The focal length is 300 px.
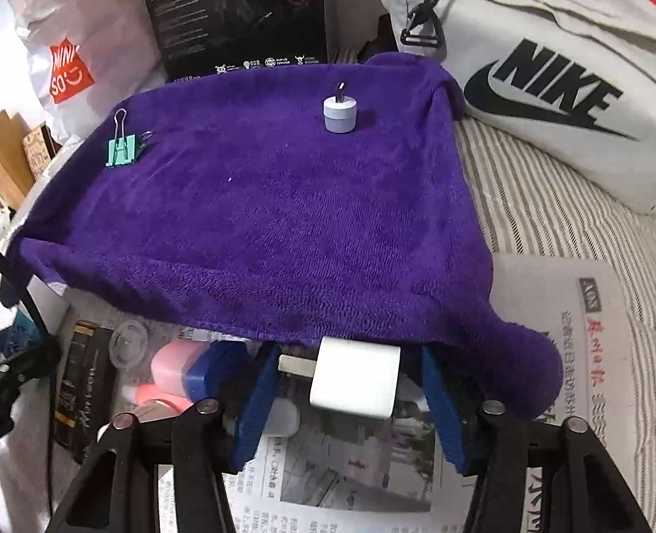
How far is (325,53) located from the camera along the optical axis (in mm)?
267

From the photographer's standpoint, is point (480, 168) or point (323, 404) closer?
point (323, 404)

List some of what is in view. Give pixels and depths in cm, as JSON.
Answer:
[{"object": "clip", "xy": [122, 149], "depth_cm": 21.6}, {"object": "adapter", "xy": [340, 113], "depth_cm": 18.8}, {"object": "white charger plug", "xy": [355, 376], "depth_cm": 9.5}, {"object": "Nike bag", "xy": [565, 76], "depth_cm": 12.5}]

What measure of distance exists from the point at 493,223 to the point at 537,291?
4.9 cm

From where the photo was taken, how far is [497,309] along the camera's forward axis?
0.12m

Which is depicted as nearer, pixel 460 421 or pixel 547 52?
pixel 460 421

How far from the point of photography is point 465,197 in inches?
4.75

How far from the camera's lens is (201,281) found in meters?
0.11

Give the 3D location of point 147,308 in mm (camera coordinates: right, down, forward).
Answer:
(-92, 21, 132)

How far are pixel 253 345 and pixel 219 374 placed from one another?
0.099 ft

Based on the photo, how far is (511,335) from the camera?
86 mm

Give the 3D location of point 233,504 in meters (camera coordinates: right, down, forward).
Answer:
(-0.042, 0.098, 0.092)

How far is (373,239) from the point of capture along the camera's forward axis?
0.491 ft

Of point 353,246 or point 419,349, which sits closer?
point 419,349

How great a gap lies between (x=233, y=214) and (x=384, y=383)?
127 millimetres

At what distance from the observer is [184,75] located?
0.959ft

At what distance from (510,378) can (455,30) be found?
22.7 cm

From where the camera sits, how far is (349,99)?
0.19 meters
